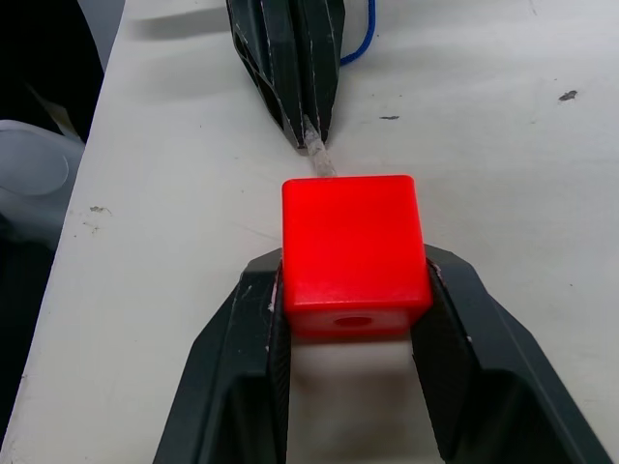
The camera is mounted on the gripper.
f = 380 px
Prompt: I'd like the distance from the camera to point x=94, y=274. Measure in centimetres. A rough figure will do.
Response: around 11 centimetres

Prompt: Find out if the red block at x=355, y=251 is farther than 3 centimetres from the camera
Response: yes

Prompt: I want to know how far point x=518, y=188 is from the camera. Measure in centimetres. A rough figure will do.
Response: around 11 centimetres

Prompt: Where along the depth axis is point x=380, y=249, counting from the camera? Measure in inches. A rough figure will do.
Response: around 3 inches

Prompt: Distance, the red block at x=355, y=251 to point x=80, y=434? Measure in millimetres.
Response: around 77 millimetres

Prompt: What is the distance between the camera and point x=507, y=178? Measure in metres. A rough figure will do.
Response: around 0.11 metres

